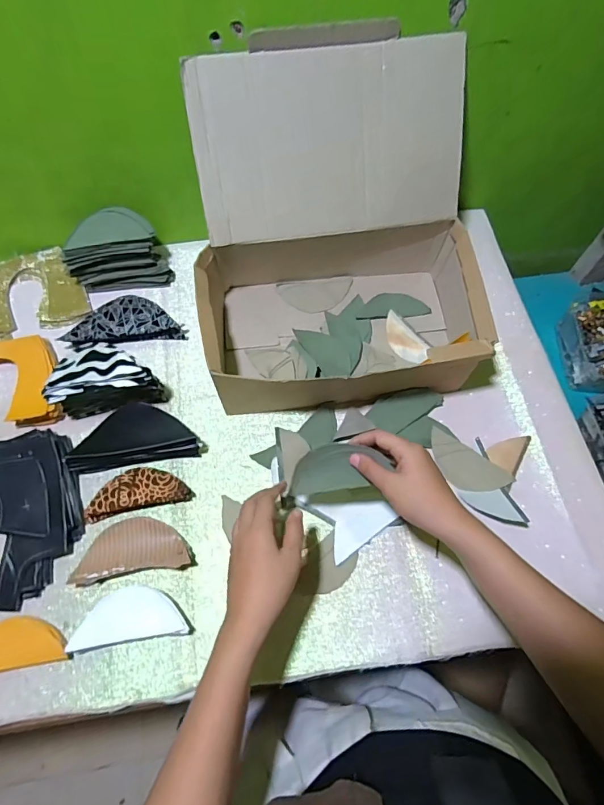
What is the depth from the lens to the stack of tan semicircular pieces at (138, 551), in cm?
48.7
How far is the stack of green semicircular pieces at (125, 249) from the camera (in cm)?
62.3
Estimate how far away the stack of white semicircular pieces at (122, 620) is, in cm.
45.7
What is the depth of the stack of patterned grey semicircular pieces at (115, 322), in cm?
60.8
